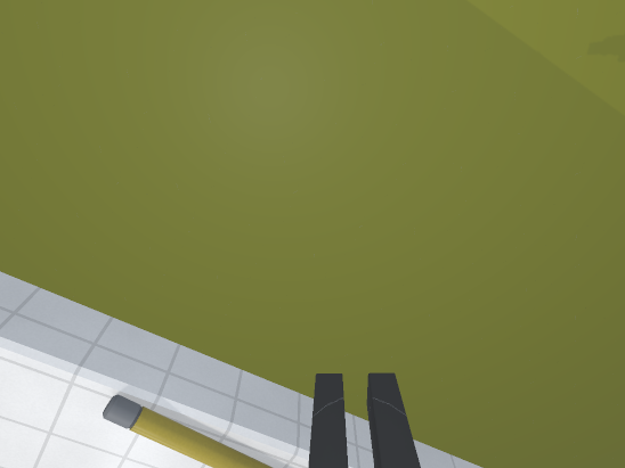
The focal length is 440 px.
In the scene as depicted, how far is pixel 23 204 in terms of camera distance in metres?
1.07

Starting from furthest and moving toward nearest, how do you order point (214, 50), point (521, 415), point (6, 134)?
point (521, 415) → point (6, 134) → point (214, 50)

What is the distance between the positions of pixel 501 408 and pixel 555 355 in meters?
0.25

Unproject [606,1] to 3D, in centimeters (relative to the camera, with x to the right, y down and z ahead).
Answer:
(58.4, -46.2, 88.1)

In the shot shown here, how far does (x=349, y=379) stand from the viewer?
1.32m

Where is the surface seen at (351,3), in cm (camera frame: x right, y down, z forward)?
(7.8, -45.5, 88.3)

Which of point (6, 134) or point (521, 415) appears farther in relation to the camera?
point (521, 415)

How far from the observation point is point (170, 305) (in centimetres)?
119.7

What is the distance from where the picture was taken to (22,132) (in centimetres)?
99.1

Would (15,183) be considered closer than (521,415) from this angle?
Yes

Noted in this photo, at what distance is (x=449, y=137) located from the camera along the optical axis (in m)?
1.00

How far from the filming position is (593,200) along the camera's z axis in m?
1.07

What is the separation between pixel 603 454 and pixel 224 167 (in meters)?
1.57

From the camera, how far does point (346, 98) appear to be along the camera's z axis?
37.84 inches

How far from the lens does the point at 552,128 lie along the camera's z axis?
99.0cm

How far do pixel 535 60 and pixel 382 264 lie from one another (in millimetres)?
569

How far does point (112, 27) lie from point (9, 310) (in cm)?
92.4
